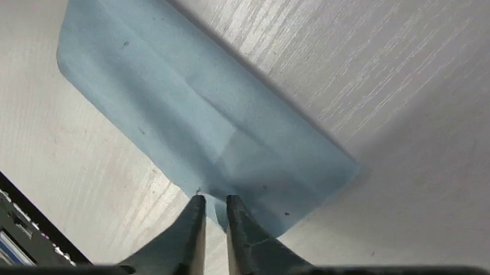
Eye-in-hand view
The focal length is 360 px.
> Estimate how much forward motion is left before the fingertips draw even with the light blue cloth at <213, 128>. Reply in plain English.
Moving straight along its axis, the tool tip reaches the level of the light blue cloth at <213, 128> after 0.02 meters.
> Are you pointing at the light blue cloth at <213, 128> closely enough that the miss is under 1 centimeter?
no
